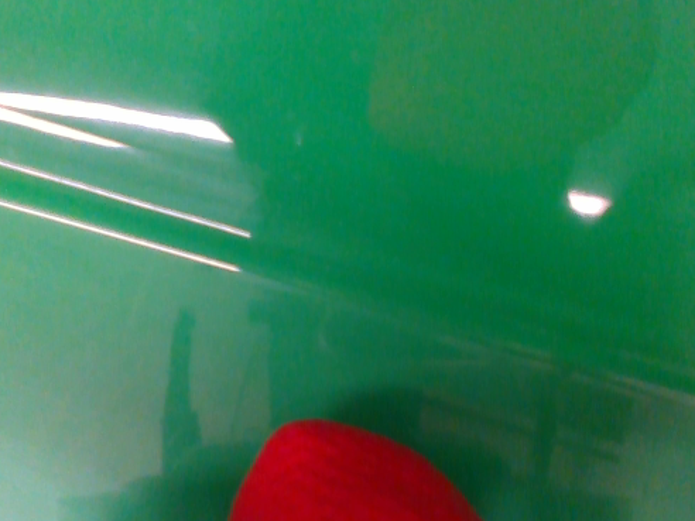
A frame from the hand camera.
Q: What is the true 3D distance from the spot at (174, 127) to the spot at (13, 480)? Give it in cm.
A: Best guess: 7.4 cm.
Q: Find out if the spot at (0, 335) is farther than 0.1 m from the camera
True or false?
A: True.
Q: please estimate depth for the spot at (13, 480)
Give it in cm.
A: Roughly 16.5 cm from the viewpoint.
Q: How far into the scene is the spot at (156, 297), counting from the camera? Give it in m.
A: That's 0.167 m.
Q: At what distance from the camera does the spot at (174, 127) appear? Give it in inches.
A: The spot at (174, 127) sits about 6.6 in away.
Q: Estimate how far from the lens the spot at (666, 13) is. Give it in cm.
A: The spot at (666, 13) sits about 16.8 cm away.
